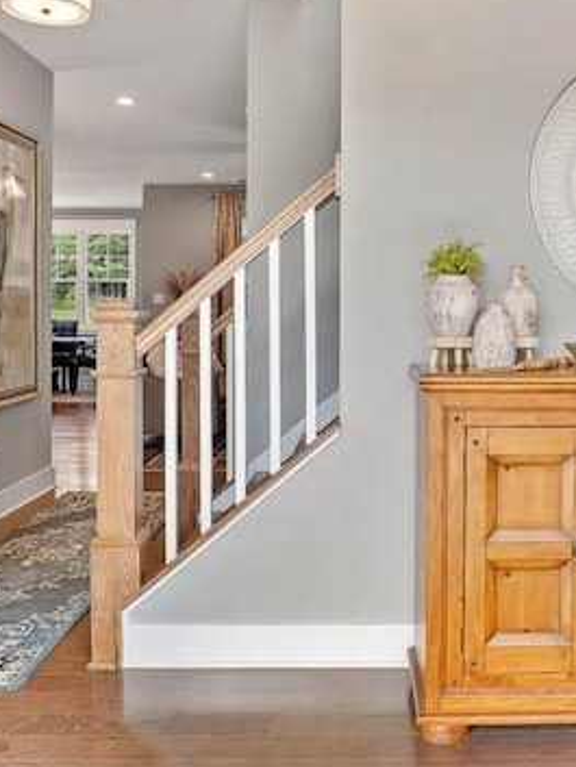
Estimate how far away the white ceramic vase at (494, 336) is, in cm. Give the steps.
Edge pixels: (494, 302), (494, 370)
Real size ≈ 19.4 cm
Apparent size = 370 − 302 = 68 px
Focal length ≈ 790 px
Distance = focal length × real size ÷ apparent size = 790 × 19.4 ÷ 68 = 225.4 cm
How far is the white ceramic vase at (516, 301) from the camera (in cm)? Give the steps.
Edge pixels: (509, 273), (535, 334)
Real size ≈ 19.9 cm
Apparent size = √((535 − 509)² + (334 − 273)²) = 66 px
Distance = focal length × real size ÷ apparent size = 790 × 19.9 ÷ 66 = 238.2 cm
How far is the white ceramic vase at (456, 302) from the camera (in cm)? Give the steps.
Edge pixels: (453, 274), (453, 337)
Real size ≈ 18.6 cm
Apparent size = 337 − 274 = 63 px
Distance = focal length × real size ÷ apparent size = 790 × 18.6 ÷ 63 = 233.2 cm
